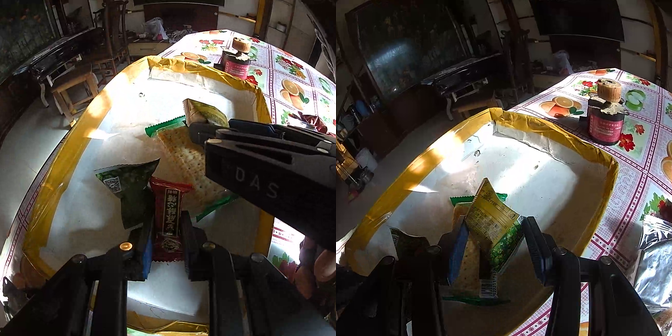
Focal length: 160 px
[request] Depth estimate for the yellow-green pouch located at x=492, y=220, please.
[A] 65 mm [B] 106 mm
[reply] B
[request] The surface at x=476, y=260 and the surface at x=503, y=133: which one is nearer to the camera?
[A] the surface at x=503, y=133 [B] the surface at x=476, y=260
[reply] B
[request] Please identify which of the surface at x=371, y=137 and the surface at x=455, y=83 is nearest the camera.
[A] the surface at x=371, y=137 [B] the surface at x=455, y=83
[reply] B
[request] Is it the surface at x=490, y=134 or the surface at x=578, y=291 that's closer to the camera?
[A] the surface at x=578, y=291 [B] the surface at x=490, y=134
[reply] A
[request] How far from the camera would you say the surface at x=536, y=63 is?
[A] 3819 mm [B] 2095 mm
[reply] B
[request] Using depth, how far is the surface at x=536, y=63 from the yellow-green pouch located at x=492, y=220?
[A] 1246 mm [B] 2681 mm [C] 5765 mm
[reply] B
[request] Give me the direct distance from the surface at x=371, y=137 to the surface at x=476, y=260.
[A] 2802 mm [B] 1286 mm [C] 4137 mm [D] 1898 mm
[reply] A
